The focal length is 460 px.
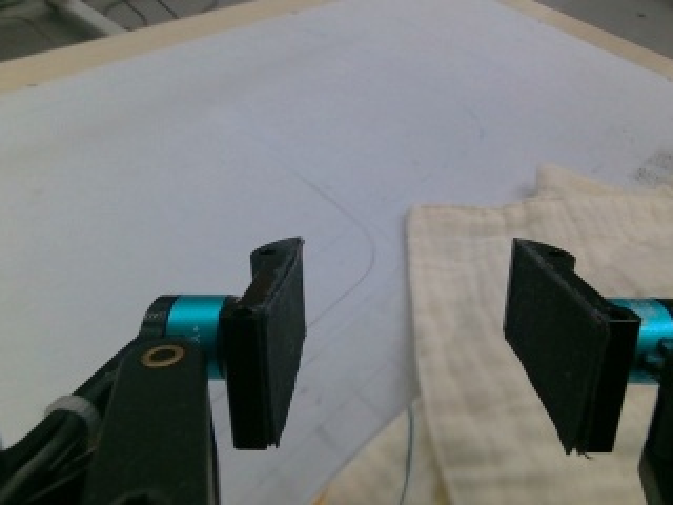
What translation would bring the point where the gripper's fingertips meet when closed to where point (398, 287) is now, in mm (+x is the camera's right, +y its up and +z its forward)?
(12, -8, 90)

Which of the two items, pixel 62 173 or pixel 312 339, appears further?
pixel 62 173

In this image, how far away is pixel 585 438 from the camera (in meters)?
0.071

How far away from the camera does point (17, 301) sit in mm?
184

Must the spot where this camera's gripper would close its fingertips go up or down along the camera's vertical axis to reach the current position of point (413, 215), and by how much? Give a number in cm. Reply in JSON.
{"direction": "up", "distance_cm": 2.6}

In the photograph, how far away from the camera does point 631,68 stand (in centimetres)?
37.1

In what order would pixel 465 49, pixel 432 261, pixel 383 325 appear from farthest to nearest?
1. pixel 465 49
2. pixel 432 261
3. pixel 383 325

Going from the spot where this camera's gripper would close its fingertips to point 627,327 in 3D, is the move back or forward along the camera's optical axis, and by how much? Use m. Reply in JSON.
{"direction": "back", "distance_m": 0.046}

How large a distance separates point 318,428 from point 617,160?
25.2 cm

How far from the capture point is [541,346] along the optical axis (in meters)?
0.086

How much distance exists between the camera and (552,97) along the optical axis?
0.326 m

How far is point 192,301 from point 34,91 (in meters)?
0.261

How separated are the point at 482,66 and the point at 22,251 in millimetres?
320

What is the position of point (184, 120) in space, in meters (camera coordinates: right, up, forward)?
(-0.087, 0.076, 0.268)

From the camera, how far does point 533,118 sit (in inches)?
11.94

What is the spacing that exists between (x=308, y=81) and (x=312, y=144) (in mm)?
70

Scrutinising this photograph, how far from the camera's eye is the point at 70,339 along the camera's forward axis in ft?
0.575

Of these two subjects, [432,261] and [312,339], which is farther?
[432,261]

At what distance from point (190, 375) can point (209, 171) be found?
19.0 cm

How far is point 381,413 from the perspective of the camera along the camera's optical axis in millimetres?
165

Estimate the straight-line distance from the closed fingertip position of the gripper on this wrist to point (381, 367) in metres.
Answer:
0.074

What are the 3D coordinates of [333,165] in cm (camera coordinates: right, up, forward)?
(-0.1, 4.8, 25.3)

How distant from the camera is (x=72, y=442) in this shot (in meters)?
0.063

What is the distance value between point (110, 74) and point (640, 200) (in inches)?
12.67

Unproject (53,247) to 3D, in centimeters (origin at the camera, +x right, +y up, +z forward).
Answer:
(-12.1, 0.2, 20.2)

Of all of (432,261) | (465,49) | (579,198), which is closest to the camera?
(432,261)

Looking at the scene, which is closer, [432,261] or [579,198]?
[432,261]
